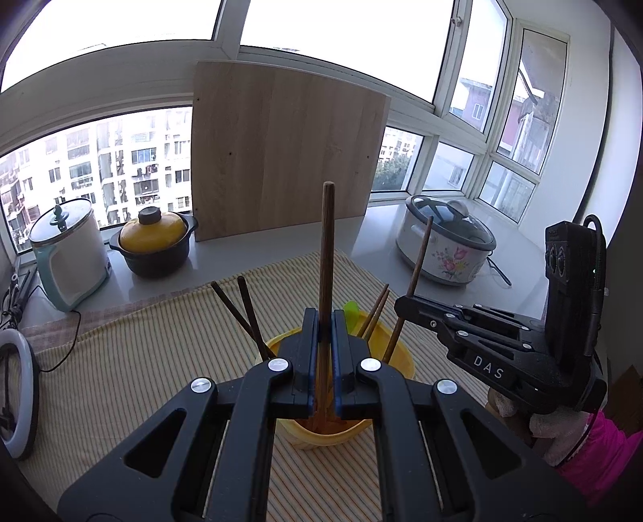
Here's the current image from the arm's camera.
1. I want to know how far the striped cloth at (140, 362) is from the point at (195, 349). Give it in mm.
96 mm
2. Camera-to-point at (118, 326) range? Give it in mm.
300 mm
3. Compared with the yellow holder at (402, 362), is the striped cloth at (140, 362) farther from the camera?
Yes
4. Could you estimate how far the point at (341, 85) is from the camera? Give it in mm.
530 mm
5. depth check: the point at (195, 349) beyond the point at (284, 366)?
Yes
